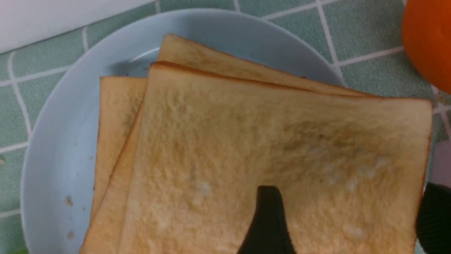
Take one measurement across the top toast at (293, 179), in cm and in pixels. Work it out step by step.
Physical size ≈ 11.8 cm
Edge pixels: (136, 157), (420, 198)
Size in pixels = √((420 - 136)² + (198 - 157)²) = 287 px
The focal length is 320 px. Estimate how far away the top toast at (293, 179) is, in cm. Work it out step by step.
Depth = focal length · physical size / size in pixels = 320 · 11.8 / 287 = 13.2 cm
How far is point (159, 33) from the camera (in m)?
0.209
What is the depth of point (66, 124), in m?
0.205
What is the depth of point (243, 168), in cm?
13.9
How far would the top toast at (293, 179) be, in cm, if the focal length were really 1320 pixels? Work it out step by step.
Depth = focal length · physical size / size in pixels = 1320 · 11.8 / 287 = 54.3 cm
